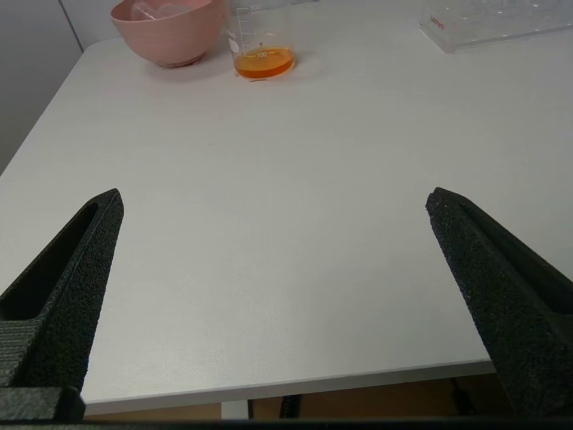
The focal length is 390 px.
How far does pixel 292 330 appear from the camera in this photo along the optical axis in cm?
23.0

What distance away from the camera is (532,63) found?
1.332 feet

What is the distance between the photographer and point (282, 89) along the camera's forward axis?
423mm

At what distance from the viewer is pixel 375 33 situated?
490 millimetres

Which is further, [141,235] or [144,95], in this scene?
[144,95]

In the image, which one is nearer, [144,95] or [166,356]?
[166,356]

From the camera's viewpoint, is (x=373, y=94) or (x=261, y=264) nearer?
(x=261, y=264)

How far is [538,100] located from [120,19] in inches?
18.59

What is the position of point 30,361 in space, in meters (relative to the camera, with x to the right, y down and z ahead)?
(-0.045, 0.026, 0.063)

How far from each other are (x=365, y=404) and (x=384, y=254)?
0.09 m

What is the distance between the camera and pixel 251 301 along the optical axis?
246mm

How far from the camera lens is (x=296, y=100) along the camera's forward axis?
1.332ft

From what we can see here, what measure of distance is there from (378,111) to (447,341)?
9.06 inches

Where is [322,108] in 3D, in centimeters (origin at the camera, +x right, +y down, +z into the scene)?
(3.5, -10.6, 39.0)

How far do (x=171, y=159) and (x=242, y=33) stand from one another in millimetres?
178

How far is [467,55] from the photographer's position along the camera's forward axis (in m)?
0.43

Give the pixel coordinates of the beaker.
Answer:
(259,42)

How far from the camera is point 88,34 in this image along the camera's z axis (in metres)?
0.61
